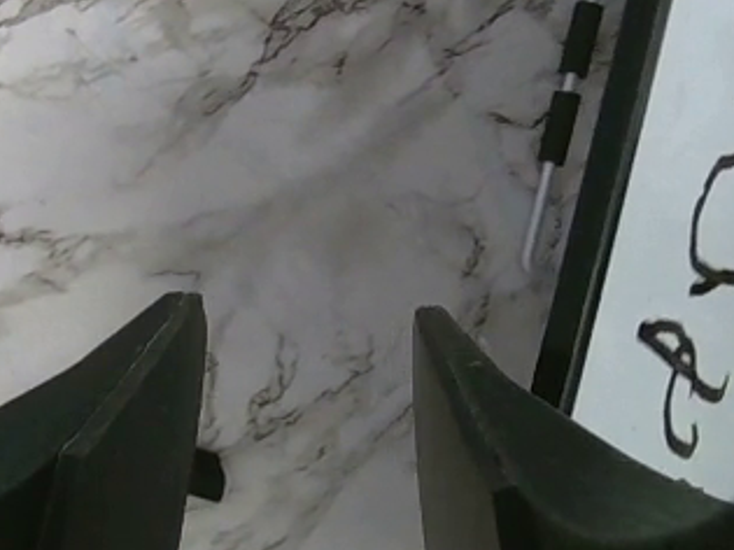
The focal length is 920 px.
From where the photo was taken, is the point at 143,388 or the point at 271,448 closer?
the point at 143,388

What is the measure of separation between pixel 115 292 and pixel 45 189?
0.04 m

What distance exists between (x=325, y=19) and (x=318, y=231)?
7.0cm

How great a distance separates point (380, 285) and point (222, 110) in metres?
0.08

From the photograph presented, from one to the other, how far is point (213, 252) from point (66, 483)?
8.46 inches

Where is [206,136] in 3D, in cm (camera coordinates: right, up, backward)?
(-5.1, 4.4, -28.5)

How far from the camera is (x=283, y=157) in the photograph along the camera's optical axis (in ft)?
0.97

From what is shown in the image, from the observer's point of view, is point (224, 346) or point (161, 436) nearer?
point (161, 436)

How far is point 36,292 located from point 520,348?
0.17 m

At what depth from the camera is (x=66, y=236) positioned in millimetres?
273

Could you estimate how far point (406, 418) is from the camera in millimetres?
327

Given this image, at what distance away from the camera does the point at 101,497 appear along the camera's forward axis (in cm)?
8.7

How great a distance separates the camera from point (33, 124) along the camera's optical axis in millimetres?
265

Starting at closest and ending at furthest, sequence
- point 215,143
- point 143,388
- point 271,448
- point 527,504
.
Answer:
point 527,504, point 143,388, point 215,143, point 271,448

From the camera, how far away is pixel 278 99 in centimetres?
29.3

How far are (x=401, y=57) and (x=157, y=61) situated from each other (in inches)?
3.28

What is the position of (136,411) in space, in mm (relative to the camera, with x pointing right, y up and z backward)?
(-25, -15, -100)

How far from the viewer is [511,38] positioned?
0.32 metres

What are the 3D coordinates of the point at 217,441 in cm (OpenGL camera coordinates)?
(-4.9, -5.4, -30.1)

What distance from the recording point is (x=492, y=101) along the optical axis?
324 mm

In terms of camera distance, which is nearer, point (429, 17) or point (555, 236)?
point (429, 17)

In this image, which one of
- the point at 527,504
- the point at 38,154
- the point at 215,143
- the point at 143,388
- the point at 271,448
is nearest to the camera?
the point at 527,504

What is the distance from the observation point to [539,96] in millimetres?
331
